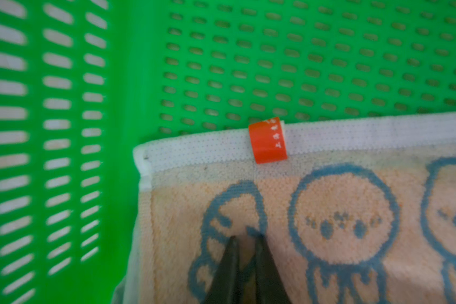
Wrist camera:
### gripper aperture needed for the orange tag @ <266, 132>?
About 1.6 centimeters.

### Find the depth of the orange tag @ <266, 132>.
About 8.6 centimeters.

